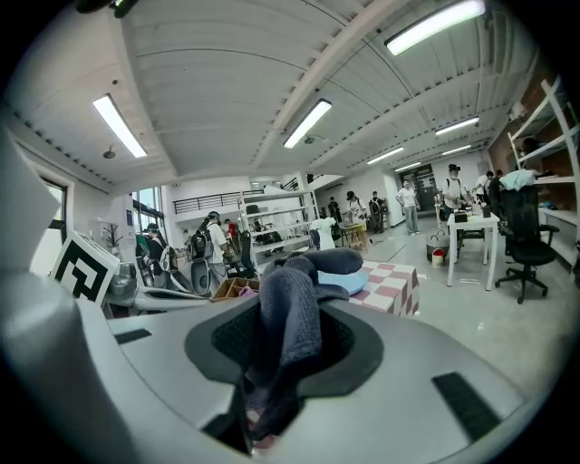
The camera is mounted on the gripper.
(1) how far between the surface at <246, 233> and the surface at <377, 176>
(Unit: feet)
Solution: Straight line: 16.8 feet.
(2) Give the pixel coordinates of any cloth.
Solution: <292, 316>
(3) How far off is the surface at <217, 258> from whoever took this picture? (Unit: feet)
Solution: About 5.9 feet from the camera.
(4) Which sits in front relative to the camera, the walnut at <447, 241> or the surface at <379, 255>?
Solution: I can't answer that: there isn't a walnut in the photo.
